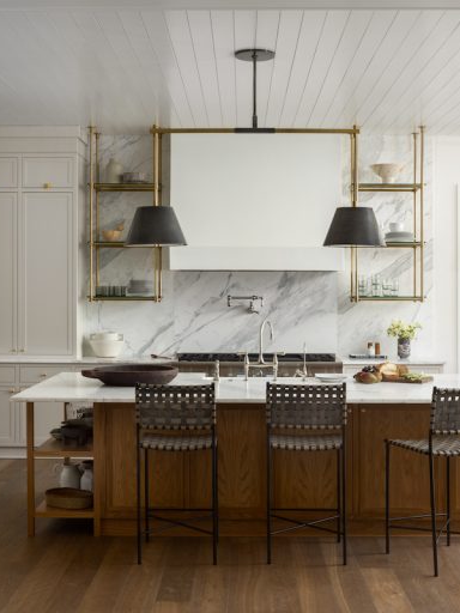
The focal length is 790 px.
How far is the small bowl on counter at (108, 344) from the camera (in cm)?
673.8
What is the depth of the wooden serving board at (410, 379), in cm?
490.0
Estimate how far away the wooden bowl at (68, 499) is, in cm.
455.1
